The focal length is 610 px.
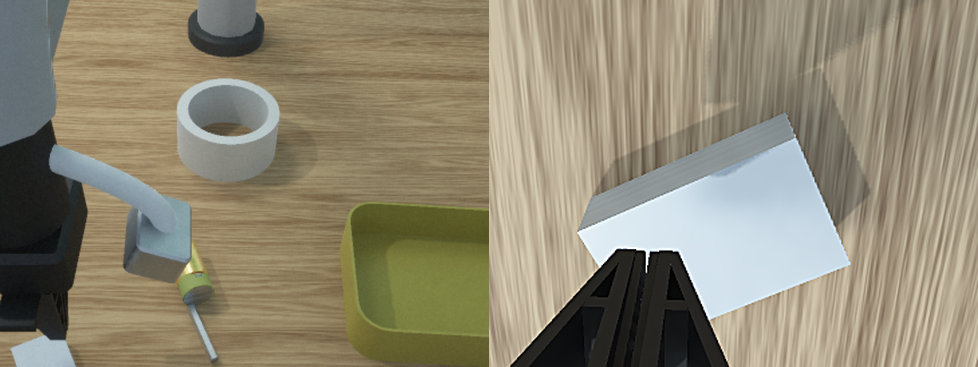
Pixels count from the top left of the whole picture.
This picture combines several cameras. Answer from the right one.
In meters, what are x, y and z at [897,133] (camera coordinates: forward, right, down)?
(0.158, 0.042, -0.013)

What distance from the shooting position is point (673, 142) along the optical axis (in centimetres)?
15.6

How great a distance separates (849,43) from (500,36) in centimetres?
8.4

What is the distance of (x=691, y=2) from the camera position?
14.2 centimetres

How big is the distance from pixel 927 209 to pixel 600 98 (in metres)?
0.09

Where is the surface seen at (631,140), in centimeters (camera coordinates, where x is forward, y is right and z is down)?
(15.5, -2.6, -1.1)

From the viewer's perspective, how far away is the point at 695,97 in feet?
0.50

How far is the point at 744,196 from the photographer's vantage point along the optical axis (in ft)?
0.47

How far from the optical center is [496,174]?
15.7cm

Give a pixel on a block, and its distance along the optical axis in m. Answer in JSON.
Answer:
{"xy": [727, 218], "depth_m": 0.144}

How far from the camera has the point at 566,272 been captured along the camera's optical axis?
170 mm

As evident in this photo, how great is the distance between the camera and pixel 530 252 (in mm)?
167

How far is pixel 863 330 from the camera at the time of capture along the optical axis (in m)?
0.18
